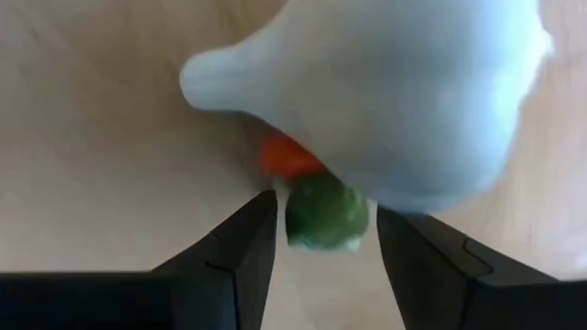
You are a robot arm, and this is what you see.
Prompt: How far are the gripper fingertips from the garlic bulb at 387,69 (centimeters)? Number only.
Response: 6.4

